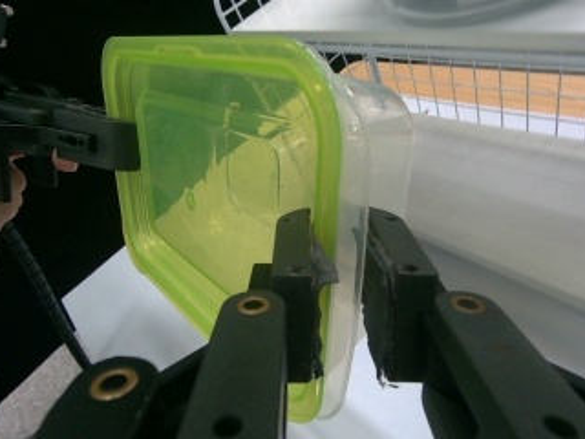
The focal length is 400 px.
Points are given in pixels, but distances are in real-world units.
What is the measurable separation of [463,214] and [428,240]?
3.8 cm

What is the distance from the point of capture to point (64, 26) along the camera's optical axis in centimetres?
102.1

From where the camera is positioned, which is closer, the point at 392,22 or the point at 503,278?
the point at 392,22

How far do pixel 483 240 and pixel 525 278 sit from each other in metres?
0.045

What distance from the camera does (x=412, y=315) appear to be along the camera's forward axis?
2.84 inches

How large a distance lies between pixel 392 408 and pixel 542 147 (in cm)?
27.1

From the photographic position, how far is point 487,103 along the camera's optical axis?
43.3 cm

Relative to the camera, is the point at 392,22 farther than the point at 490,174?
No

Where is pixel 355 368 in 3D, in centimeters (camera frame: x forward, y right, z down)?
(31.2, 5.0, 11.8)

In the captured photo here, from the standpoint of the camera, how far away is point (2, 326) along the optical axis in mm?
1169

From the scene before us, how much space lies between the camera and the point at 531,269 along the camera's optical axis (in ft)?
0.957

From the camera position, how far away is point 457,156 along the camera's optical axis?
399 millimetres

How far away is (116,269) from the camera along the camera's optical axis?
20.76 inches

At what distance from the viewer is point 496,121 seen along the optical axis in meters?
0.411

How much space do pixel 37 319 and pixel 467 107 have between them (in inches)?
52.06

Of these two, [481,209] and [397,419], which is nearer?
[397,419]

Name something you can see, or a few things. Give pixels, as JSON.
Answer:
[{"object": "box", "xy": [236, 172]}]

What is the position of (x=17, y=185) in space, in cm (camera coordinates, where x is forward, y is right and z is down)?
(23.4, -16.0, -2.0)
